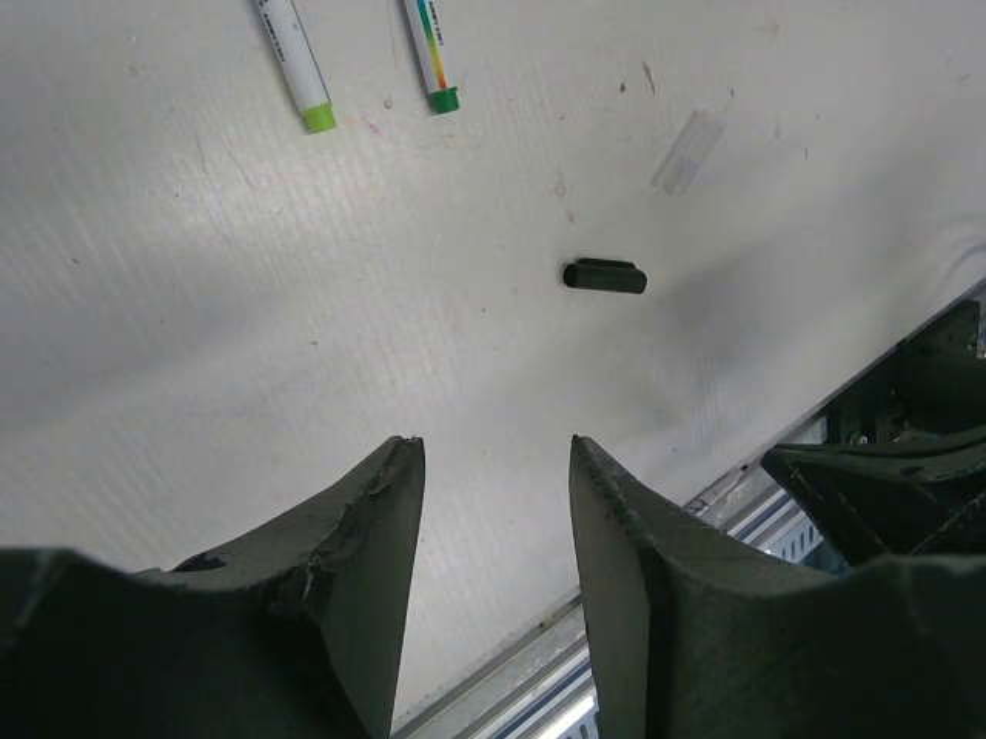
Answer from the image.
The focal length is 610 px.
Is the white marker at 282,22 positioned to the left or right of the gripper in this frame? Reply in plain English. With the gripper as reference, the white marker at 282,22 sits to the left.
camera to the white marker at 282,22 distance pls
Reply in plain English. The white marker at 282,22 lies at roughly 7.1 inches from the camera.
